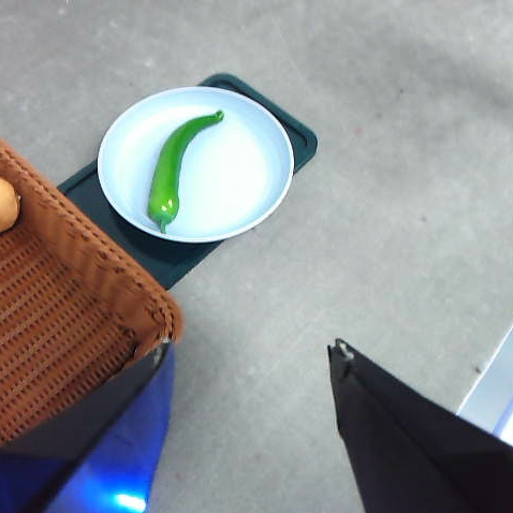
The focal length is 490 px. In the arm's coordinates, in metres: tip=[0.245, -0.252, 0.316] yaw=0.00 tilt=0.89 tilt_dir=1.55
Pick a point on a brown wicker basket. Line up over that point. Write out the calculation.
Brown wicker basket: at (39, 310)
Going straight down, the gripper lands at: (244, 481)
Offset right in the image ≈ -0.184 m
Offset up in the image ≈ 0.136 m
Image right, in the arm's axes = (cos(yaw), sin(yaw)) = (cos(0.00), sin(0.00)) = (1.000, 0.000)
Image up, in the arm's axes = (-sin(yaw), cos(yaw)) = (0.000, 1.000)
Move = offset right · image right + offset up · image up = -0.184 · (1.000, 0.000) + 0.136 · (0.000, 1.000) = (-0.184, 0.136) m
Goal = tip + move = (0.245, -0.252) + (-0.184, 0.136) = (0.061, -0.116) m
Distance to move = √((-0.184)² + 0.136²) = 0.229 m
Lined up before the move (within 0.02 m)? 0.229 ≥ 0.02, so no
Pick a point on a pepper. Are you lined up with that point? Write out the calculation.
Pepper: at (163, 201)
Going straight down, the gripper lands at: (244, 481)
Offset right in the image ≈ -0.082 m
Offset up in the image ≈ 0.245 m
Image right, in the arm's axes = (cos(yaw), sin(yaw)) = (cos(0.00), sin(0.00)) = (1.000, 0.000)
Image up, in the arm's axes = (-sin(yaw), cos(yaw)) = (0.000, 1.000)
Move = offset right · image right + offset up · image up = -0.082 · (1.000, 0.000) + 0.245 · (0.000, 1.000) = (-0.082, 0.245) m
Goal = tip + move = (0.245, -0.252) + (-0.082, 0.245) = (0.163, -0.007) m
Distance to move = √((-0.082)² + 0.245²) = 0.258 m
Lined up (within 0.02 m)? 0.258 ≥ 0.02, so no
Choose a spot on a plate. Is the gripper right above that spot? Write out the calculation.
Plate: at (237, 165)
Going straight down, the gripper lands at: (244, 481)
Offset right in the image ≈ -0.010 m
Offset up in the image ≈ 0.313 m
Image right, in the arm's axes = (cos(yaw), sin(yaw)) = (cos(0.00), sin(0.00)) = (1.000, 0.000)
Image up, in the arm's axes = (-sin(yaw), cos(yaw)) = (0.000, 1.000)
Move = offset right · image right + offset up · image up = -0.010 · (1.000, 0.000) + 0.313 · (0.000, 1.000) = (-0.010, 0.313) m
Goal = tip + move = (0.245, -0.252) + (-0.010, 0.313) = (0.235, 0.061) m
Distance to move = √((-0.010)² + 0.313²) = 0.313 m
Lined up (within 0.02 m)? 0.313 ≥ 0.02, so no
